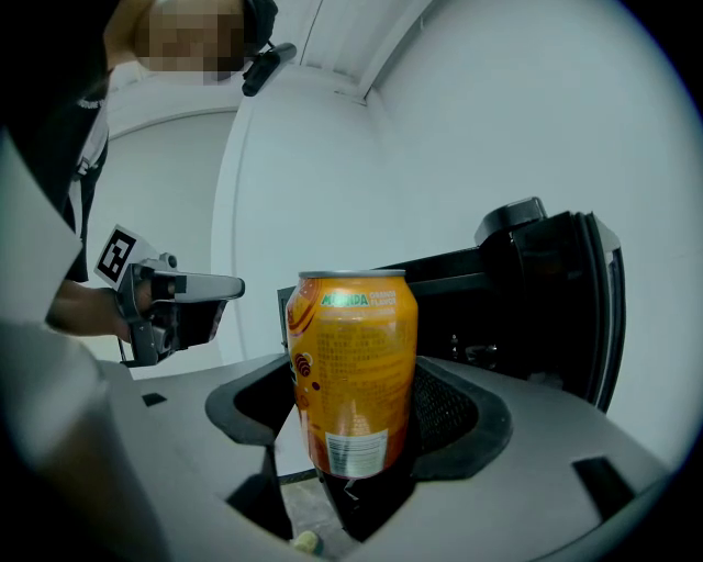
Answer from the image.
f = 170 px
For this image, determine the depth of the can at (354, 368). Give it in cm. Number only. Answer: 5.9
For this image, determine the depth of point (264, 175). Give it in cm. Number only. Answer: 75.8
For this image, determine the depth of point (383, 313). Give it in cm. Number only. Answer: 6.2
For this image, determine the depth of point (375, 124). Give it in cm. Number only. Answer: 115.3
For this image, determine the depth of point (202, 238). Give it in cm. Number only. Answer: 80.6
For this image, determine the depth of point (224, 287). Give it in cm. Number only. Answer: 16.0
